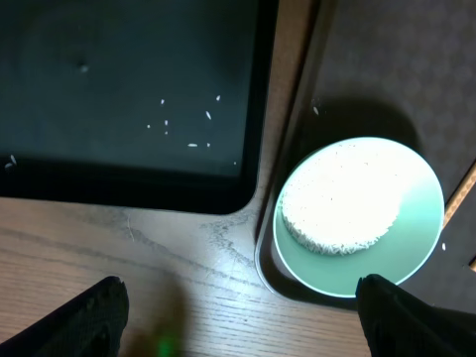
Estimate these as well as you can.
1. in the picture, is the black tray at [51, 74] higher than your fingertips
yes
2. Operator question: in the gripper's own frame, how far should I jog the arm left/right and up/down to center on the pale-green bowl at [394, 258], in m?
0.124m to the right, 0.097m down
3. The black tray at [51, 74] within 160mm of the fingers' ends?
no
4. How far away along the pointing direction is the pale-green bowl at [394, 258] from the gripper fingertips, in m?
0.131m
